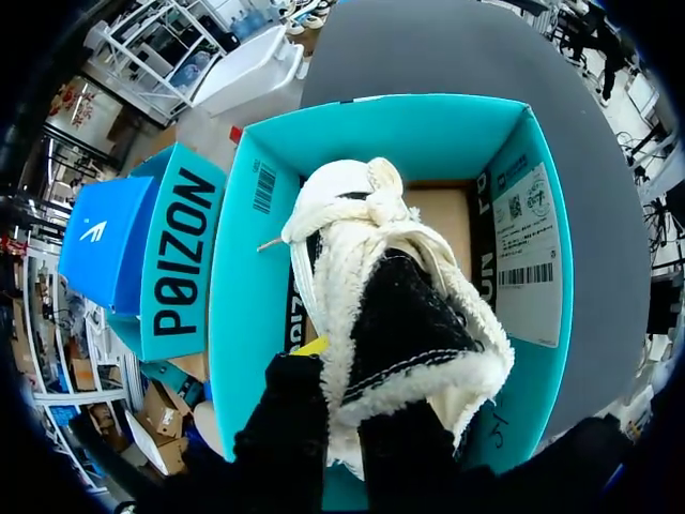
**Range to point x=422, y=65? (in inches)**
The camera is 11.1 inches from point x=422, y=65.

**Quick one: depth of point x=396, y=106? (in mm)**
Somewhere near 126 millimeters.

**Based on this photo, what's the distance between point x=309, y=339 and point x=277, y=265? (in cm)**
I get 10.5 centimeters.

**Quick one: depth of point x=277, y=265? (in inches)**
Maybe 7.6 inches.

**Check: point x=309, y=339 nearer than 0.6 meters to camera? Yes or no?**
Yes

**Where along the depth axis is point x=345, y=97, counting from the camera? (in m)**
0.307 meters, roughly.

